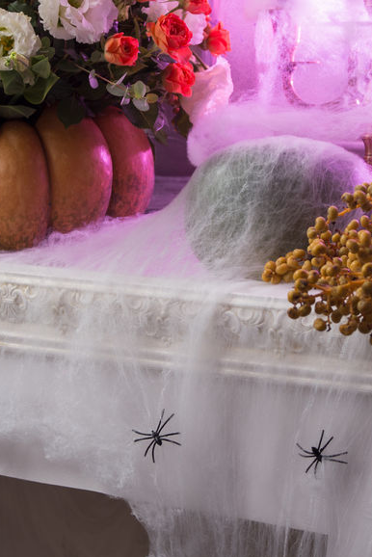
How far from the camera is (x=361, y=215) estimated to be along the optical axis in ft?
3.33

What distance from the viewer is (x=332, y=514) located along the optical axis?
35.0 inches

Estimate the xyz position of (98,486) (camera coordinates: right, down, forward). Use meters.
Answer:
(-0.08, 0.19, 0.99)

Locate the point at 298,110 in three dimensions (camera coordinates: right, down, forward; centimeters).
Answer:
(12, -17, 110)

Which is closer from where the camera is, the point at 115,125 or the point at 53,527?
the point at 115,125

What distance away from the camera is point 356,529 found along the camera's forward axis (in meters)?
0.88

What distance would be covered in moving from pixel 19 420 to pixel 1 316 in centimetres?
10

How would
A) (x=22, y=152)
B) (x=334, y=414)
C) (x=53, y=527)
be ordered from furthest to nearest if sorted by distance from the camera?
(x=53, y=527)
(x=22, y=152)
(x=334, y=414)

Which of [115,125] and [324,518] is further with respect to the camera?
[115,125]

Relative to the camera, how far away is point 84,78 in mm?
1116

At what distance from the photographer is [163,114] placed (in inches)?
48.0

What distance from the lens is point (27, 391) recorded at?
39.7 inches

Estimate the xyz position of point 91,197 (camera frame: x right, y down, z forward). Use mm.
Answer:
(-97, -83, 1087)

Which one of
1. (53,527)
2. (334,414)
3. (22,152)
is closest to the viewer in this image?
(334,414)

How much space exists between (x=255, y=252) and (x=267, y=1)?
33 centimetres

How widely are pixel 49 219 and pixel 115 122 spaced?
0.13 meters

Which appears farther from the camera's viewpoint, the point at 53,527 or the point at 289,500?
the point at 53,527

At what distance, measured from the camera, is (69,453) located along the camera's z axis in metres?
0.99

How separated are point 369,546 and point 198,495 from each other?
156 millimetres

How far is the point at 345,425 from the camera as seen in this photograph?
873 millimetres

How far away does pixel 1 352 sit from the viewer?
102 centimetres

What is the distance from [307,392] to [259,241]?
6.1 inches

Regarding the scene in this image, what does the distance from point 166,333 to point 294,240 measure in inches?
5.7
